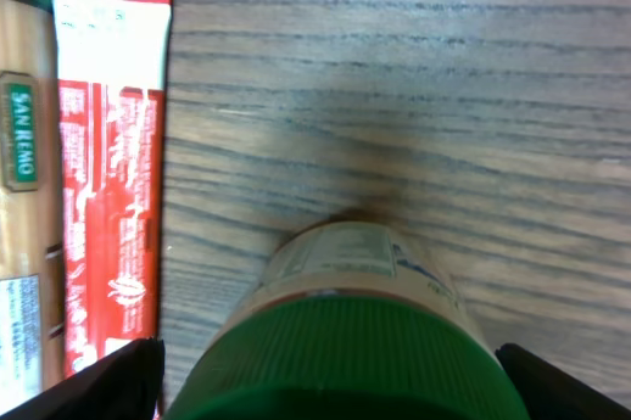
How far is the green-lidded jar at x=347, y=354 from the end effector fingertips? Approximately 0.037 m.
